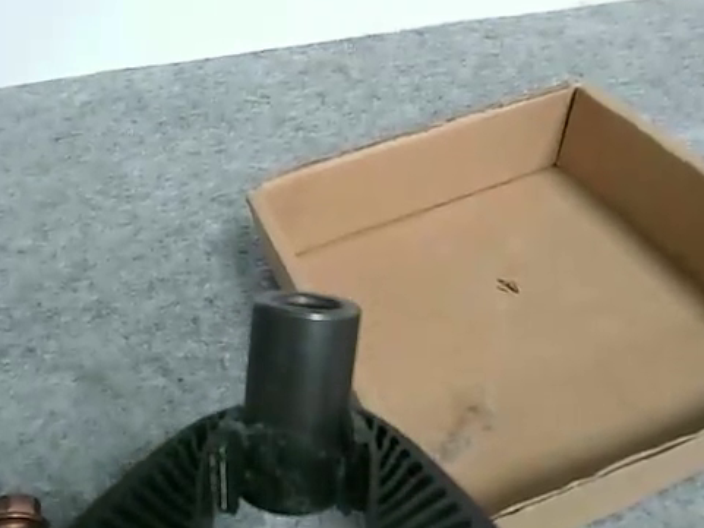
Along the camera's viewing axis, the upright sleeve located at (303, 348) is 10.9 centimeters out.
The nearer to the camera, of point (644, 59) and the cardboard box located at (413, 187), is the cardboard box located at (413, 187).
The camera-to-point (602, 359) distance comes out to 23.4 centimeters.
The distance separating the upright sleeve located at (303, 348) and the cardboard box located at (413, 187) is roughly 18.8 centimeters.
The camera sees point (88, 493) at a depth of 20.8 centimeters.
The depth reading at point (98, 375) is 24.4 centimeters.
